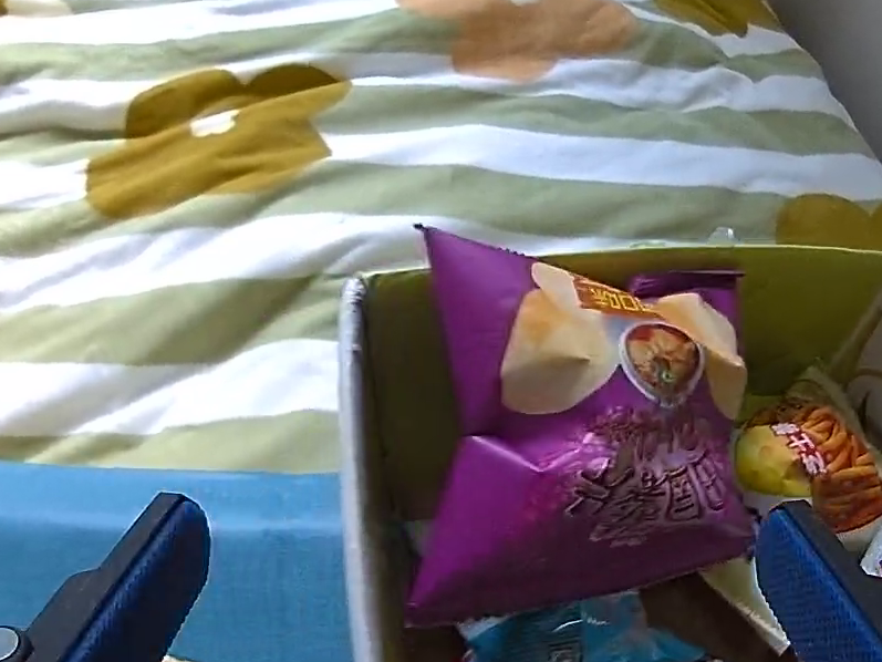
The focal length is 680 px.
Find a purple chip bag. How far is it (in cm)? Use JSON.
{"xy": [599, 397], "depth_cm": 18.1}
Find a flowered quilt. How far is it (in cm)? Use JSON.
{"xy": [21, 187], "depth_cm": 58.3}
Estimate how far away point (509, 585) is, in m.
0.184
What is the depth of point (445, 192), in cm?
62.4
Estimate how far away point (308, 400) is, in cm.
49.6
